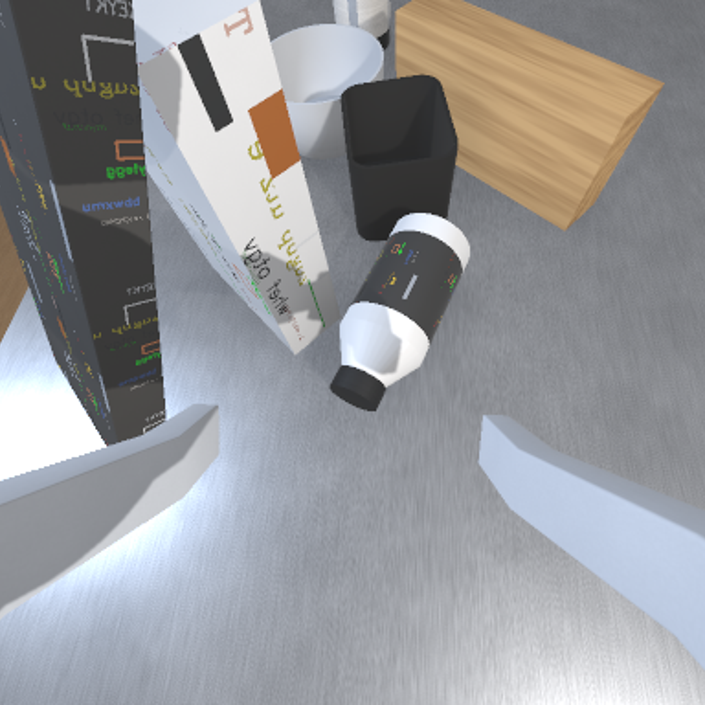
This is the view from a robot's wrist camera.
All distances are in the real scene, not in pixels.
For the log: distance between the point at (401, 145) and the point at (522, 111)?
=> ~101 mm
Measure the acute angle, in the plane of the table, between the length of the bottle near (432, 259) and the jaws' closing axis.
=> ~66°
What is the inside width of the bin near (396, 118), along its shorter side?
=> ~65 mm
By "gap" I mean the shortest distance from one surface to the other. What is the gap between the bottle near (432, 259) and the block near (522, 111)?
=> ~84 mm
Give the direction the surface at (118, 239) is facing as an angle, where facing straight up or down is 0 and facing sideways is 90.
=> ~90°
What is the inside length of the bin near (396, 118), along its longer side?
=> ~81 mm
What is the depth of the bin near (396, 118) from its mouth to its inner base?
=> ~64 mm
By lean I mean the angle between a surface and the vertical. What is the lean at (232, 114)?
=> ~0°
